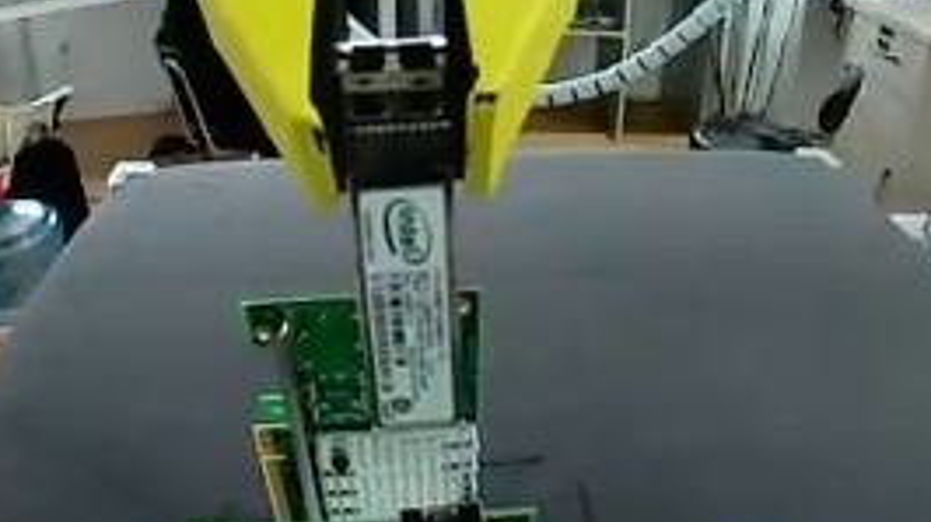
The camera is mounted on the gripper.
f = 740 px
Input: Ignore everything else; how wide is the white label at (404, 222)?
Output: 1.5 cm
